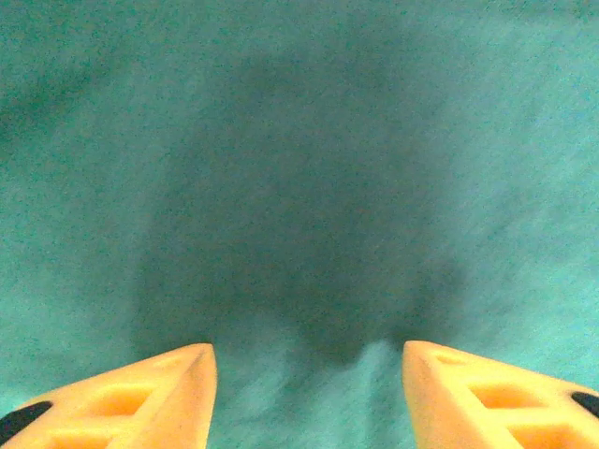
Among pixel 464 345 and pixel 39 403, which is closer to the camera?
pixel 39 403

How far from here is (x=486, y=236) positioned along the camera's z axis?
0.337ft

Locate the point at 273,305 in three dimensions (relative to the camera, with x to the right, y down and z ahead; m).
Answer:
(-0.008, 0.022, 0.100)

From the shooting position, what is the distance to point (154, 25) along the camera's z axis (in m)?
0.09

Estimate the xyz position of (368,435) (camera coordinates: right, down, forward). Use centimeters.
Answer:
(1.9, 6.2, 10.7)

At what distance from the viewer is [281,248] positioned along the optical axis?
9.8 cm

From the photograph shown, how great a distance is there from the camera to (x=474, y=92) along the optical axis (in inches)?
3.91

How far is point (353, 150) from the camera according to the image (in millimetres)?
98

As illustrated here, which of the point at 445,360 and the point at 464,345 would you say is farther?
the point at 464,345

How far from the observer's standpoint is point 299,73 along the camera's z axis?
0.09 metres

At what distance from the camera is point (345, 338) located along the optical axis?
0.10 meters

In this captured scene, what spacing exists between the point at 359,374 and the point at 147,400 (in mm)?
61

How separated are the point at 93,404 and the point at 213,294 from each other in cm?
3.7

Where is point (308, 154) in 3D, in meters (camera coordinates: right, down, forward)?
(0.001, -0.019, 0.096)

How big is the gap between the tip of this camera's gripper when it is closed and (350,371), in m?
0.02

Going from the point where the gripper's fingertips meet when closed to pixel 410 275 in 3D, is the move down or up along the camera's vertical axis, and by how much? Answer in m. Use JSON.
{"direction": "up", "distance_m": 0.020}

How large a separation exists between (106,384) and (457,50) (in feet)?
0.38

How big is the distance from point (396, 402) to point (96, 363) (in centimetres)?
8.4

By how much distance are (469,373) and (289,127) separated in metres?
0.07

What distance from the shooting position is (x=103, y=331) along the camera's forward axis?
0.09 metres

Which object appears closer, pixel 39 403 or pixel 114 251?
pixel 39 403

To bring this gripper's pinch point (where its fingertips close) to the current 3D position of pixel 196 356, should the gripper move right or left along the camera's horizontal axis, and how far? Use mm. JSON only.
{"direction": "left", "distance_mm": 26}

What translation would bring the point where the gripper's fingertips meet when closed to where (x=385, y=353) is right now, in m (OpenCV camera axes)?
(0.022, 0.003, 0.011)

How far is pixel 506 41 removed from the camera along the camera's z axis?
0.10 m

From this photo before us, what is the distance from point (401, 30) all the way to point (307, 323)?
0.08 meters
